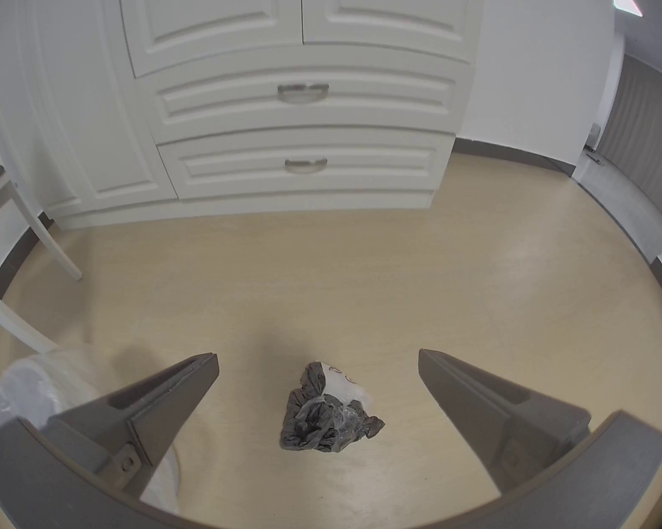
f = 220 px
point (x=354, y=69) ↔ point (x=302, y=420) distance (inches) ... 23.2
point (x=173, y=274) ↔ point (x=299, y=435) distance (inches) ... 19.4
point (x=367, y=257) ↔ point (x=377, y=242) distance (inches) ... 2.6
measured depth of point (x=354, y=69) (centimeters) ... 35.2
